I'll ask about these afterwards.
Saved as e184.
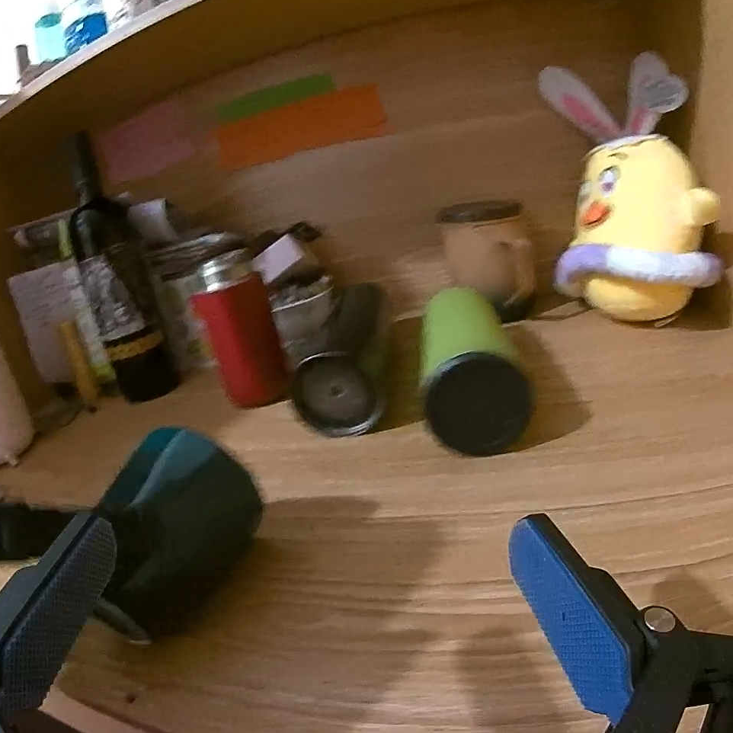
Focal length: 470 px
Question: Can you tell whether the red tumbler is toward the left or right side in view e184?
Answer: left

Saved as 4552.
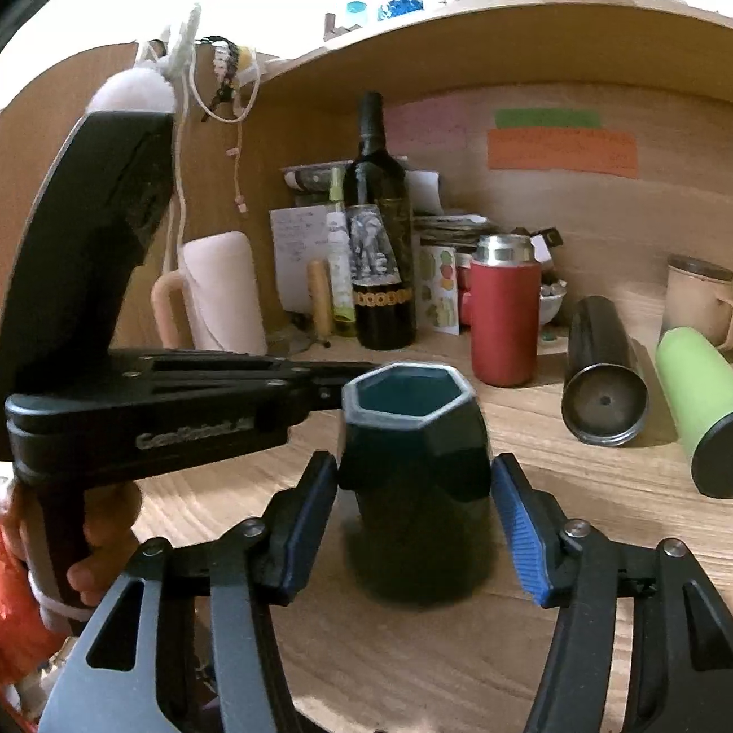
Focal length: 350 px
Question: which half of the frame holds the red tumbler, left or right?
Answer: right

